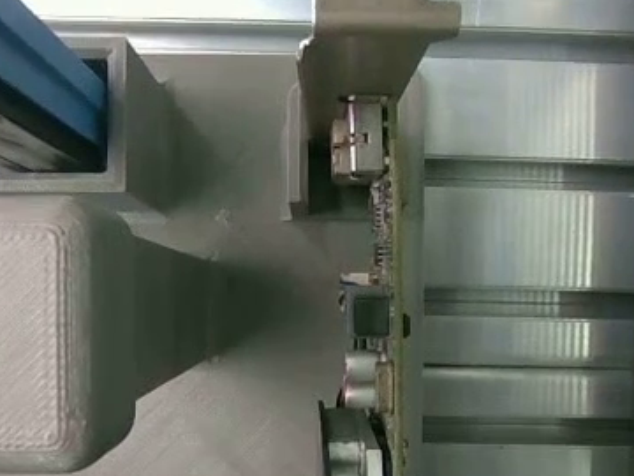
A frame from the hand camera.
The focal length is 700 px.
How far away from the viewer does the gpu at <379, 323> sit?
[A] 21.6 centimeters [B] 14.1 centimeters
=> [B] 14.1 centimeters
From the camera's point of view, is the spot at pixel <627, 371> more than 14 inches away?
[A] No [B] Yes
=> [A] No
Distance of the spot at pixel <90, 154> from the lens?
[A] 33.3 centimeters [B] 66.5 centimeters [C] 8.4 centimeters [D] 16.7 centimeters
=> [D] 16.7 centimeters
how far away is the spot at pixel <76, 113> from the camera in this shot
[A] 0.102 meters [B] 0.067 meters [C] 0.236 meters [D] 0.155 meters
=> [D] 0.155 meters
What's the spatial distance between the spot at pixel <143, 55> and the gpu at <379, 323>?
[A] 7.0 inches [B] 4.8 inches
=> [B] 4.8 inches
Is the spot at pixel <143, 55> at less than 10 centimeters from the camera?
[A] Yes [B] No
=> [B] No
